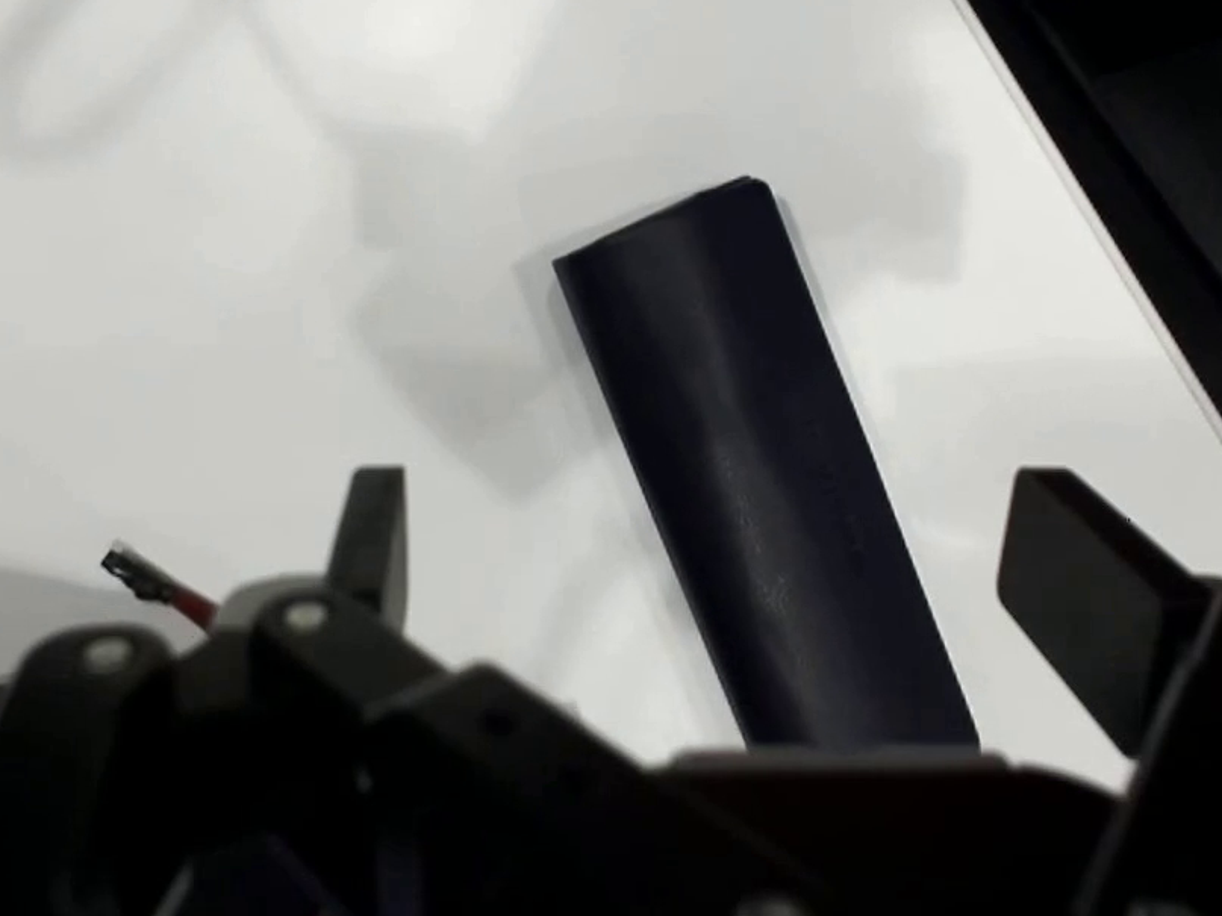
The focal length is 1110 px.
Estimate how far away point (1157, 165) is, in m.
0.851
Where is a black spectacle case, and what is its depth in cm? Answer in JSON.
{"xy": [773, 471], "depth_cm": 27.8}
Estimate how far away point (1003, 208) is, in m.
0.291
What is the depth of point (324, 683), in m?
0.104
